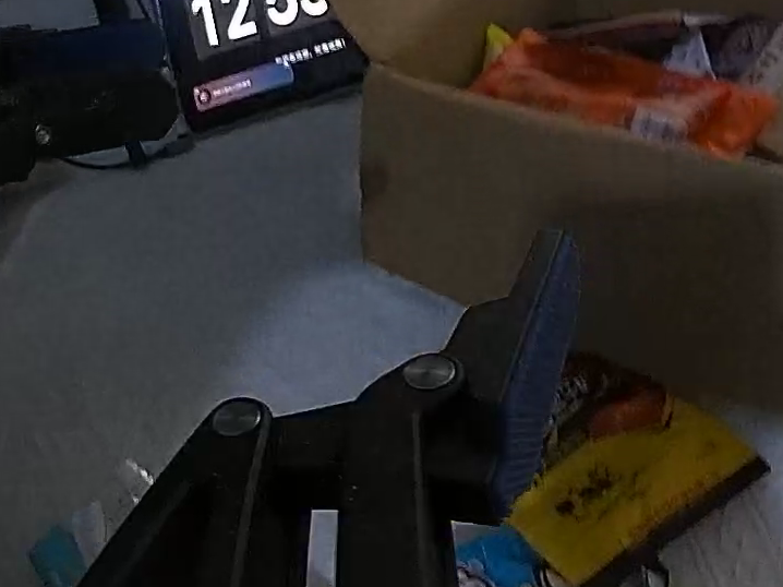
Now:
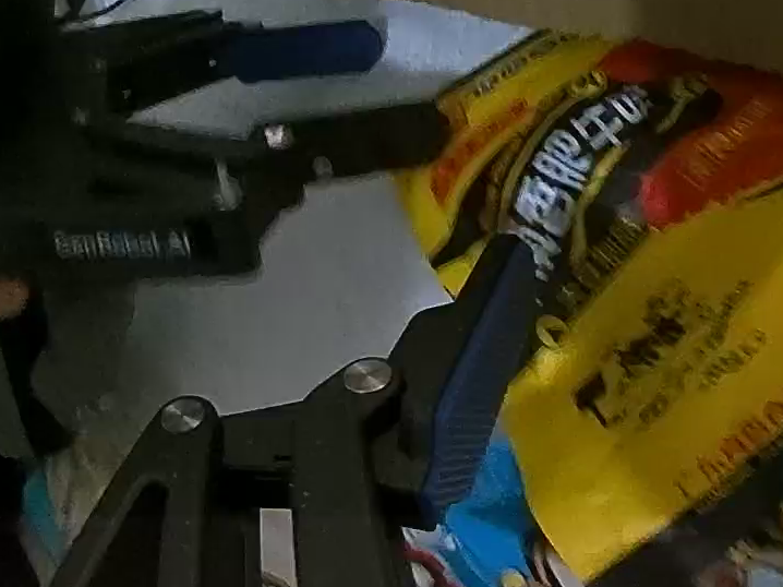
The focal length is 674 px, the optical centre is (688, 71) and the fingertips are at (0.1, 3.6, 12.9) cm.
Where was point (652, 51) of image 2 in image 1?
[589, 357]
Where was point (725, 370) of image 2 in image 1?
[636, 497]
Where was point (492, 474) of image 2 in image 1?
[510, 544]
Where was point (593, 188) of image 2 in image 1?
[565, 418]
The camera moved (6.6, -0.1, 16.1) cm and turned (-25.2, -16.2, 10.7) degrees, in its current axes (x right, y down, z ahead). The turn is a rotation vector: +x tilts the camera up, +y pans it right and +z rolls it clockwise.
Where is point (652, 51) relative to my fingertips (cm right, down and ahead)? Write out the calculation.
Same point in image 1: (589, 357)
Lens distortion: significant, but it mostly cancels in the depth
With the camera's turn undone = (589, 357) rotated by (25.2, 16.2, -10.7) degrees = (807, 40)
Disparity in x = 807 - 652 = 155 px
Pixels from centre = 807 - 688 = 119 px
Depth = (focal length * move right - pixels from centre * move ahead) / disparity = (674 * 6.6 - 119 * 16.1) / 155 = (4448.4 - 1915.9) / 155 = 2532.5 / 155 = 16.3 cm
Right of the camera = (x - centre x) * depth / focal length = (652 - 688) * 16.3 / 674 = -0.9 cm
Down from the camera = (y - centre y) * depth / focal length = (51 - 71) * 16.3 / 674 = -0.5 cm
From the fingertips = (right, down, depth) - fingertips = (-0.9, -0.5, 16.3) - (0.1, 3.6, 12.9) = (-1.0, -4.1, 3.4) cm
Between the fingers? no
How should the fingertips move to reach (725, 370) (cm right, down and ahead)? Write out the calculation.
Same point in image 1: (636, 497)
Lens distortion: too large to triangulate
Depth by eye: about 11.0 cm
Right of the camera: about 0.7 cm
Down from the camera: about 5.2 cm
From the fingertips = (right, down, depth) - fingertips = (0.7, 5.2, 11.0) - (0.1, 3.6, 12.9) = (0.6, 1.6, -1.9) cm
Between the fingers? maybe
